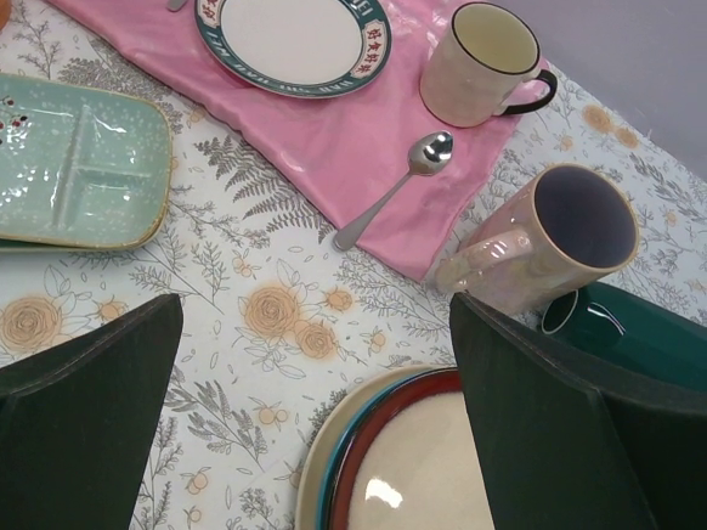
[request] Pick whichever of the pale green tray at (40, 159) and the pink mug at (543, 240) is closer to the fingertips. Return JSON.
[reply] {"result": "pink mug"}
[request] Can you confirm the dark green mug at (634, 330) lies to the right of the end effector? Return JSON.
[reply] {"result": true}
[request] How far must I push the gripper forward so the fingertips line up with the dark green mug at (634, 330) (m)? A rough figure will do. Return JSON.
[reply] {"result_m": 0.10}
[request] I'm aiming for the maroon-rimmed cream plate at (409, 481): left or right from here? Return JSON.
[reply] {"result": "right"}
